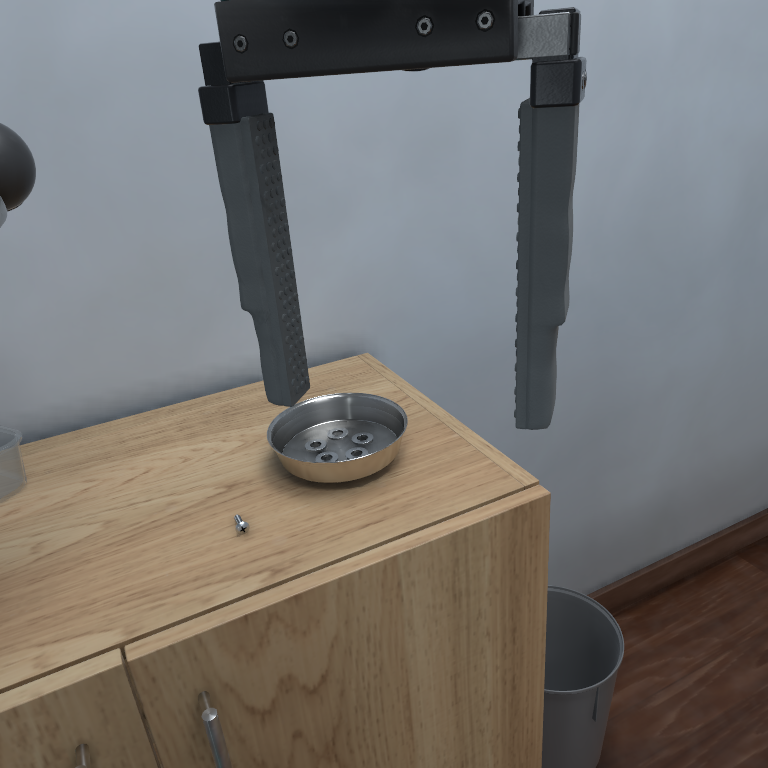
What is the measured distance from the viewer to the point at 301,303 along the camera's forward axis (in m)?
0.937

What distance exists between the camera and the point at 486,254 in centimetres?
104.7

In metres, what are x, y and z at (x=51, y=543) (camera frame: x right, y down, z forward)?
(-0.315, 0.151, 0.635)

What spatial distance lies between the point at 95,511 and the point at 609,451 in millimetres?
1008

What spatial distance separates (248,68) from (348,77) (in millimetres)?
734

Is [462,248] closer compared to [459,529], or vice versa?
[459,529]

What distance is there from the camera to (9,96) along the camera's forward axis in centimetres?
70.4

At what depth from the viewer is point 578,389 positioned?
1.249 m

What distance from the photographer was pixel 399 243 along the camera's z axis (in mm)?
972

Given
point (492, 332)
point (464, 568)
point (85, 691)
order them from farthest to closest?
point (492, 332)
point (464, 568)
point (85, 691)

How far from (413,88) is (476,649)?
0.702 metres

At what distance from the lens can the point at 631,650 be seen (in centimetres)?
144.8

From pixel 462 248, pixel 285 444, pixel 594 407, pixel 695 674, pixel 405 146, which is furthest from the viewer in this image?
pixel 695 674

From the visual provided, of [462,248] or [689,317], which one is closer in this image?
[462,248]

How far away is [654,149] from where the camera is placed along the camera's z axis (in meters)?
1.124

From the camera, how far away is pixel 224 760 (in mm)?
521

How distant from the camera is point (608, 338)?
1.236 m

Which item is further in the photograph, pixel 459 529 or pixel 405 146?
pixel 405 146

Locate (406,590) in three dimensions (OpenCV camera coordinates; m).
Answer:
(0.020, 0.187, 0.607)

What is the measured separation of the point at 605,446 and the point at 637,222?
0.443 meters

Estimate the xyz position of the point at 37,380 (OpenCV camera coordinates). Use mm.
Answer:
(-422, -4, 817)

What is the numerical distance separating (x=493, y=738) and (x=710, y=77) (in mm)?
1071

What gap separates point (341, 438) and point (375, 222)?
0.354 m
